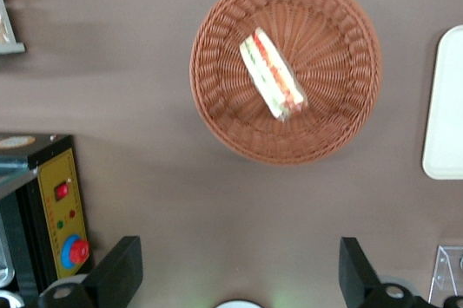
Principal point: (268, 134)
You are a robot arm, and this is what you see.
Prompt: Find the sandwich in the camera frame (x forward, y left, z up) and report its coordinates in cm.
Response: (47.8, -0.7, 8.7)

